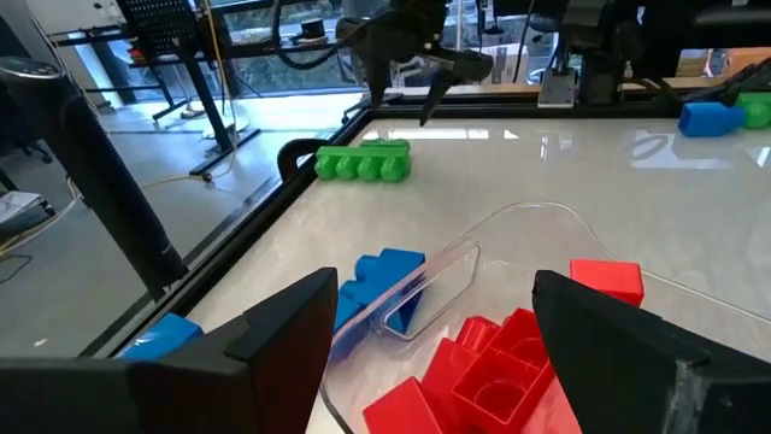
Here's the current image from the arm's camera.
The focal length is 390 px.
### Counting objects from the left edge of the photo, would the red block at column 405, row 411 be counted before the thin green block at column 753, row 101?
Yes.

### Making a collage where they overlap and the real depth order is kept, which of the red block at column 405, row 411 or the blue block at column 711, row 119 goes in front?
The red block.

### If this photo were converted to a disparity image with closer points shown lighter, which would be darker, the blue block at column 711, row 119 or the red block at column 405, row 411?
The blue block.

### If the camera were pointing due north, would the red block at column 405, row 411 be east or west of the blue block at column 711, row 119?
West.

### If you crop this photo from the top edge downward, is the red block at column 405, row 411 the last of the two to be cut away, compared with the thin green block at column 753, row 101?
Yes.

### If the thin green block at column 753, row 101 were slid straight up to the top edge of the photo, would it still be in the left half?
No.

